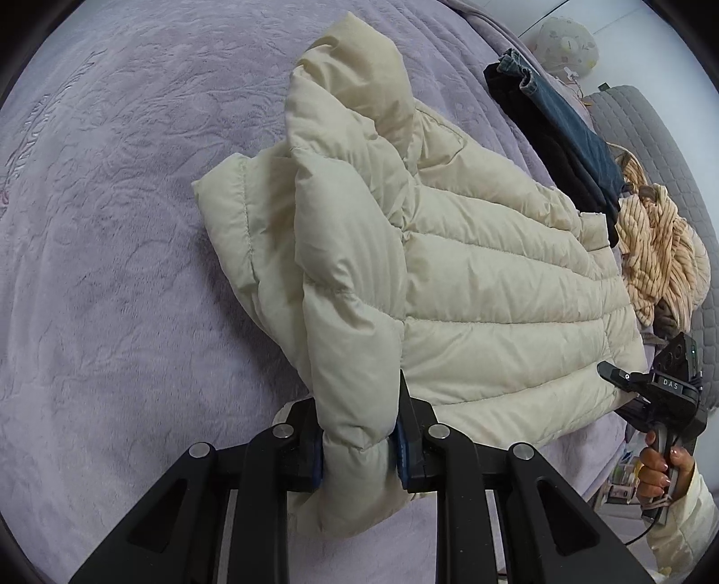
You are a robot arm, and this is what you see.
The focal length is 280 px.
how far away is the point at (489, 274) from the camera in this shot 15.8 centimeters
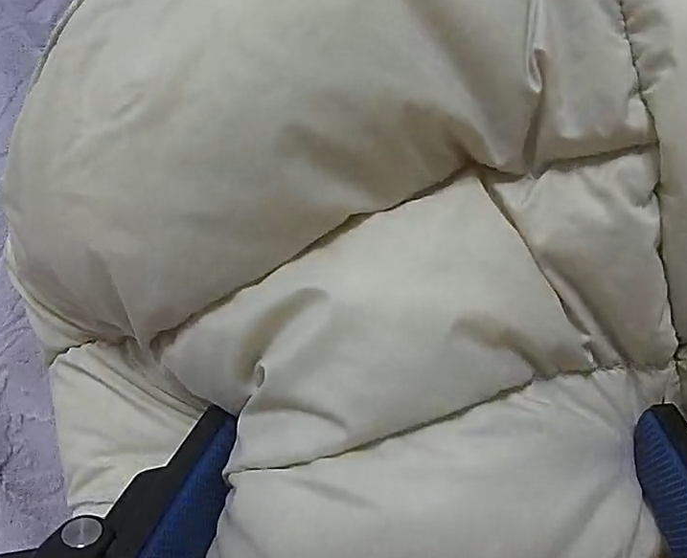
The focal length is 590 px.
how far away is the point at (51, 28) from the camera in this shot 23.7 centimeters
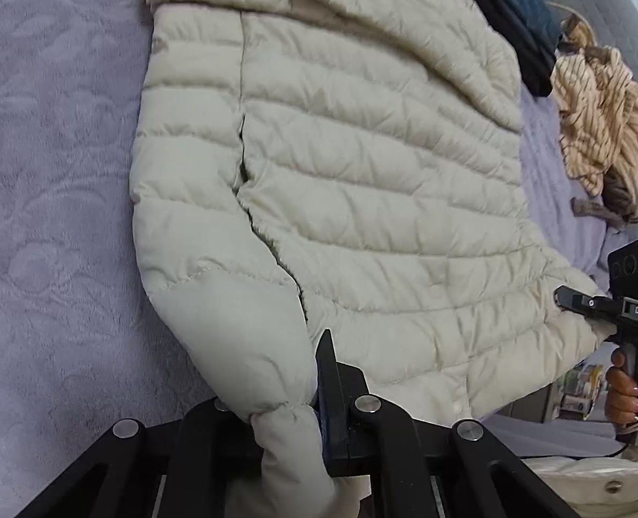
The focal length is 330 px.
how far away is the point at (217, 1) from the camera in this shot 13.8 centimeters
